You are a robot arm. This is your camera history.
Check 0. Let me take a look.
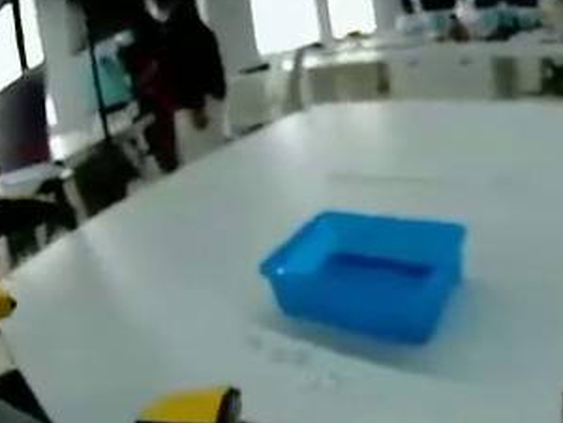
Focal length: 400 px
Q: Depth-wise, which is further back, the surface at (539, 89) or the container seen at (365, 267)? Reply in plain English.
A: The farther one is the surface at (539, 89).
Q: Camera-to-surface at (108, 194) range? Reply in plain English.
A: About 2.4 m.
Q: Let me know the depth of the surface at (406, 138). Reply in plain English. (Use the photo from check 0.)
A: Close to 0.8 m.
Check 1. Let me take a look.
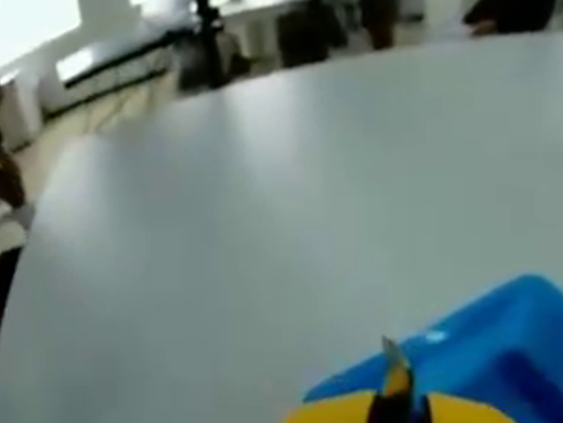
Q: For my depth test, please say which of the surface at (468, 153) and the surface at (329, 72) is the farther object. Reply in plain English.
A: It would be the surface at (329, 72).
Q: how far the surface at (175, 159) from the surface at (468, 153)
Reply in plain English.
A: About 0.3 m apart.
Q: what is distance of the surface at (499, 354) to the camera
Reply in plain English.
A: Depth: 0.2 m.
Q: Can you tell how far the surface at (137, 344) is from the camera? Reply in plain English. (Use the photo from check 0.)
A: Approximately 0.4 m.
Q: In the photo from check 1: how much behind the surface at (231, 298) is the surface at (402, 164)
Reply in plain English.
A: The surface at (402, 164) sits 0.1 m further back.
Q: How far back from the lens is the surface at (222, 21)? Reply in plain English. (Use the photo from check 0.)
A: That's 3.6 m.
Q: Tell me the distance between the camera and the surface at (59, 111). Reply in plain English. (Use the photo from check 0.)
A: About 3.6 m from the camera.
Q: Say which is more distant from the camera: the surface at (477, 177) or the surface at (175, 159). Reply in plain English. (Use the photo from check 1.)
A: The surface at (175, 159) is the farther one.
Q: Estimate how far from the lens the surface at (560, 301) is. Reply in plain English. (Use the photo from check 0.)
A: Estimated at 0.3 m.
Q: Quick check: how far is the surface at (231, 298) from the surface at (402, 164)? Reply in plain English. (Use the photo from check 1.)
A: Looks like 0.2 m.
